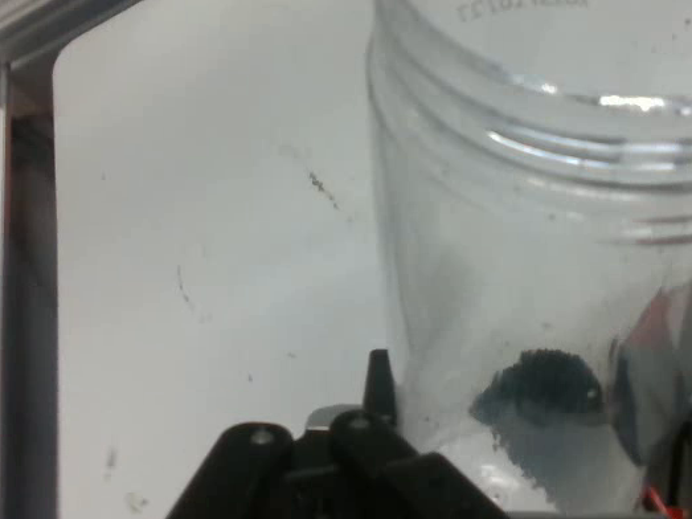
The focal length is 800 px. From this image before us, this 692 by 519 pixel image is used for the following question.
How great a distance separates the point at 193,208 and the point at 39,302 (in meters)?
0.356

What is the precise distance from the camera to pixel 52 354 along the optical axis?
80.9cm

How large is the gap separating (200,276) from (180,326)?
0.036 m

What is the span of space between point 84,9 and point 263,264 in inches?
18.97

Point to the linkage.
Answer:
(351, 483)

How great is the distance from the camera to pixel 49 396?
767 mm

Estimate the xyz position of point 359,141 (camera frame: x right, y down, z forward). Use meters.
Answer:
(0.009, -0.080, 0.535)

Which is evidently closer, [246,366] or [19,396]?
[246,366]

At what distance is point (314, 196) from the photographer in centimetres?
53.2

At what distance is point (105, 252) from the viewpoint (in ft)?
1.949

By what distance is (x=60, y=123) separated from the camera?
687 mm

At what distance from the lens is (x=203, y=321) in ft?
1.729

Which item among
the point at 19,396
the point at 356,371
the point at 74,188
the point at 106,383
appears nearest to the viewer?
the point at 356,371

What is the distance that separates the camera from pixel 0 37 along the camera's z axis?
87.4 cm

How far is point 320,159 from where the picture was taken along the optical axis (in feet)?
1.780

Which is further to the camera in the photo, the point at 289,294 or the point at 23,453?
the point at 23,453

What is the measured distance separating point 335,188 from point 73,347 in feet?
0.703

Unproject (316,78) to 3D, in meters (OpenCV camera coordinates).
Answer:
(-0.021, -0.131, 0.577)
